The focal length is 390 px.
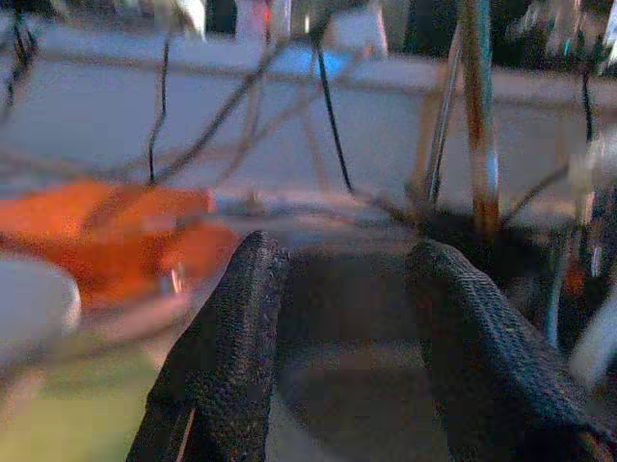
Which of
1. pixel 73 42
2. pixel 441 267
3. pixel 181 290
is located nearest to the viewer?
pixel 441 267

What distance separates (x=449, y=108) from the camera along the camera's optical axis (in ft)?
1.688

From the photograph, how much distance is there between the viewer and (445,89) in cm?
50.8

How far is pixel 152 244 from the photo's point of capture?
12.94 inches

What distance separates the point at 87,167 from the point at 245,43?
0.257m

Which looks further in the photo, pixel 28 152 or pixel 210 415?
pixel 28 152

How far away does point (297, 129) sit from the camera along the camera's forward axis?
0.529 meters

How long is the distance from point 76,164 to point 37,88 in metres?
0.099

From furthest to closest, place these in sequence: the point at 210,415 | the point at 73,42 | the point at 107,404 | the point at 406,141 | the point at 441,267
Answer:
the point at 406,141
the point at 73,42
the point at 107,404
the point at 441,267
the point at 210,415

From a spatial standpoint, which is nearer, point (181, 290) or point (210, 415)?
point (210, 415)

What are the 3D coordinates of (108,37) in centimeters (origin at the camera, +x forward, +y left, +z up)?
(45.4, 23.8, 22.9)

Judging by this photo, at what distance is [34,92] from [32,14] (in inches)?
3.44

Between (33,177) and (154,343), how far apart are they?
364 millimetres

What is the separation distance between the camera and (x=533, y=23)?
12.47 inches

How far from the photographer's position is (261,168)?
545 millimetres

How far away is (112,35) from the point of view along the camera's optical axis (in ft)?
1.490

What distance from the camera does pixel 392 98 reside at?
0.528 metres

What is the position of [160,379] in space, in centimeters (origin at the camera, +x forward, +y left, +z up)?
(6.2, 2.4, -2.4)

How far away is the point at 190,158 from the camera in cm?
51.3

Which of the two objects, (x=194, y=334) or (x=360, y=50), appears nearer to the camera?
(x=194, y=334)

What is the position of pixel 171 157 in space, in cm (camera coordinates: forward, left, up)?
(49.5, 17.7, 9.3)

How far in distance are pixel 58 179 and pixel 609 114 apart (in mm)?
782

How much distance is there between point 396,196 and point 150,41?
0.382m
